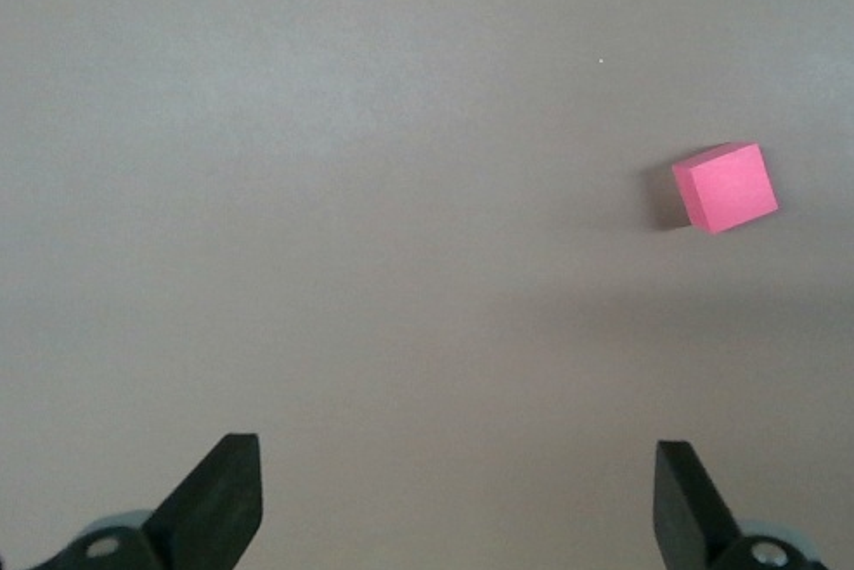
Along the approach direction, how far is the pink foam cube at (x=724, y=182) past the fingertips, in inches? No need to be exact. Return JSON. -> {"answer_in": 16}
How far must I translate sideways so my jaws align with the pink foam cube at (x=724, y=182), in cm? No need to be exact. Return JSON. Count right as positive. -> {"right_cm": 20}
